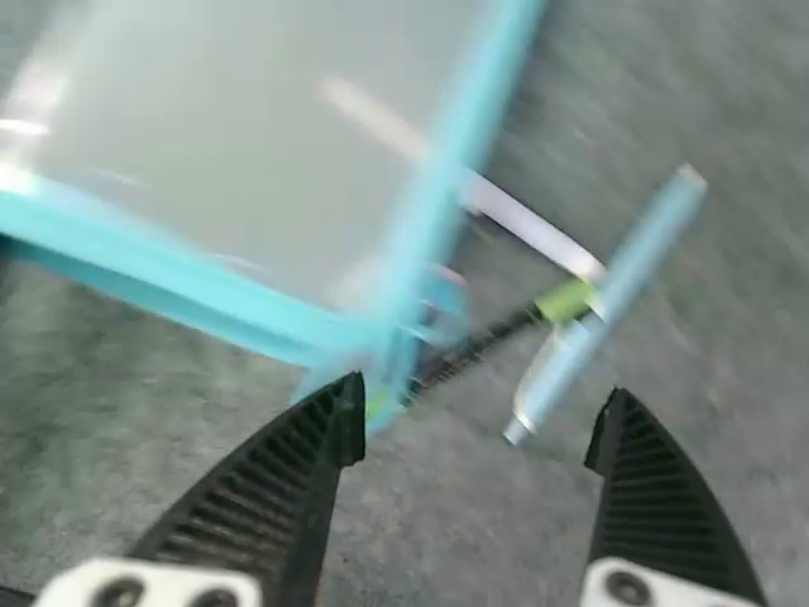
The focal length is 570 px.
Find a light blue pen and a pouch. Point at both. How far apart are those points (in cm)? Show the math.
Light blue pen: at (618, 283), depth: about 26.0 cm
Pouch: at (252, 153), depth: about 24.6 cm
Offset across the image: about 17.2 cm
Depth offset = 26.0 - 24.6 = 1.4 cm
Distance = sqrt(offset across the image^2 + depth offset^2) = sqrt(17.2^2 + 1.4^2) = 17.3 cm
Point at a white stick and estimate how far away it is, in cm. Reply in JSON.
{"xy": [506, 215], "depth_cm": 25.2}
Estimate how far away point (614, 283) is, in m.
0.260
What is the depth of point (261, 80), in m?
0.241
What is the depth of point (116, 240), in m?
0.166
